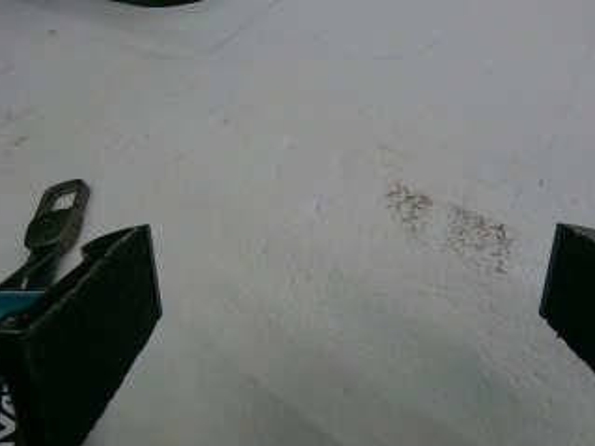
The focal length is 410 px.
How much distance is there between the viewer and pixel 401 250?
0.477 ft

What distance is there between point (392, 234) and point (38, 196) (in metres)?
0.173

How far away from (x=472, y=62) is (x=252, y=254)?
15.2cm

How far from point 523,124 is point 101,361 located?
180mm

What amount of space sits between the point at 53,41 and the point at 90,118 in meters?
0.131

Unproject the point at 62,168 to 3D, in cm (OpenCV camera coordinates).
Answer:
(-12.3, -2.8, 21.3)

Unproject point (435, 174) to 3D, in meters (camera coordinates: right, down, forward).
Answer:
(0.057, -0.020, 0.165)

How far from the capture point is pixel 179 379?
0.131 meters

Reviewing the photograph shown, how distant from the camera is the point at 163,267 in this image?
0.161m

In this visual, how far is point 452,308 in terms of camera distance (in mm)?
129

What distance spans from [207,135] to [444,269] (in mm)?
134

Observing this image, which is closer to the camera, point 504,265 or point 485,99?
point 504,265

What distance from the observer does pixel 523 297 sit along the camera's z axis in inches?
4.99

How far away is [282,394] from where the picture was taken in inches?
4.82

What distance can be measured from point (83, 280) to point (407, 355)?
94 millimetres

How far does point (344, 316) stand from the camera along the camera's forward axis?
0.134 m

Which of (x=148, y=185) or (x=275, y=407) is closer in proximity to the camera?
(x=275, y=407)

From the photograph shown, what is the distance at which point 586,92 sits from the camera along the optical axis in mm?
178

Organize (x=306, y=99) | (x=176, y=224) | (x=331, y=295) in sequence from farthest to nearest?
(x=306, y=99), (x=176, y=224), (x=331, y=295)

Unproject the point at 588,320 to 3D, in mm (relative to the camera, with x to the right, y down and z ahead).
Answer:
(57, 19, 77)

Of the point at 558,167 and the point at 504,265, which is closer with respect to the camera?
the point at 504,265

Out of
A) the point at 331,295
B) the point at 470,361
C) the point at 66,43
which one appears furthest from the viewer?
the point at 66,43

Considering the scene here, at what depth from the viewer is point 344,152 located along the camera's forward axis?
7.20 inches
